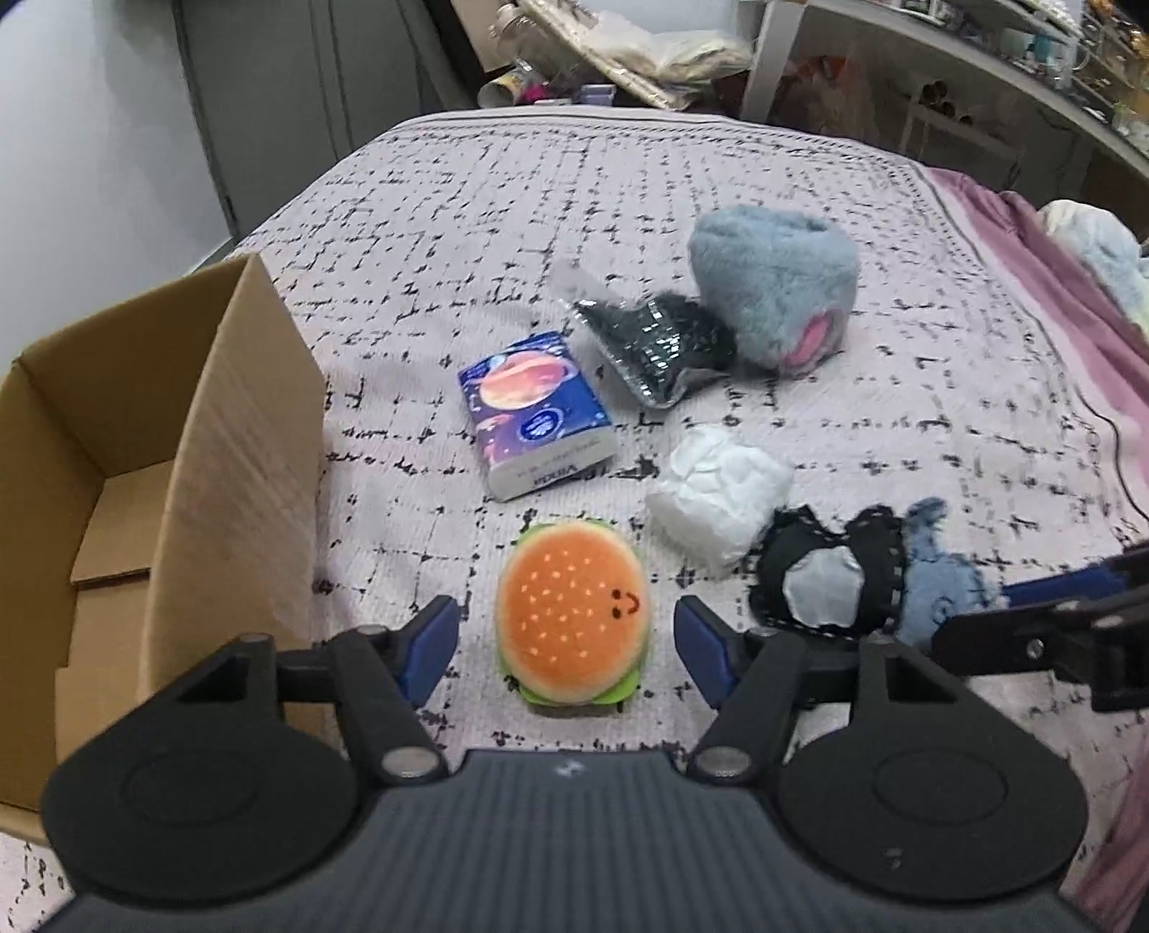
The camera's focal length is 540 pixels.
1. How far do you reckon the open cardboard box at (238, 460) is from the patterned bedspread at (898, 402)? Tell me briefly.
Approximately 253 mm.
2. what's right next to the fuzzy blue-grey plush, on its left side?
A clear plastic bag with something black in it is next to the plush.
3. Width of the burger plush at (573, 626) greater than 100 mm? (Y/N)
N
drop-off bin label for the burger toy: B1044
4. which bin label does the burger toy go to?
Bin B1044
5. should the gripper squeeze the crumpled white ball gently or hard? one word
Gently
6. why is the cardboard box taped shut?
It isn't taped shut; the cardboard box is open at the top.
